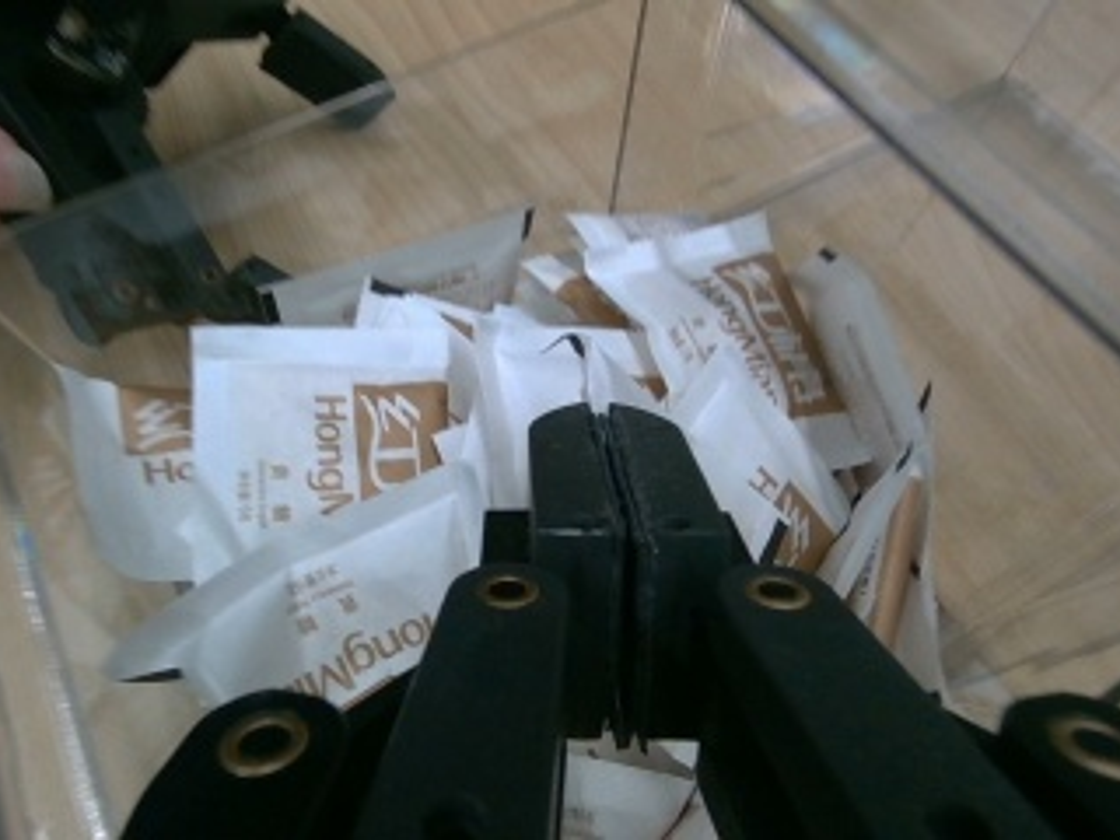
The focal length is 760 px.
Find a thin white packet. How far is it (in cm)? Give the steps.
Position in the image: (320, 400)
Endpoints: (197, 437), (432, 437)
Size in the image = 432 − 197 = 235 px
Real size ≈ 4.3 cm
Distance from the camera = focal length × real size / size in the image = 760 × 4.3 / 235 = 13.9 cm
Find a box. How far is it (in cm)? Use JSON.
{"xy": [995, 145], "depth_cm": 27.9}
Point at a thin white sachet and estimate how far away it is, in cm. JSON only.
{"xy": [698, 285], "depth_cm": 17.6}
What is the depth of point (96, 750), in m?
0.10
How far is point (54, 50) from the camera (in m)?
0.17
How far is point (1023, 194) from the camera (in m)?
0.27
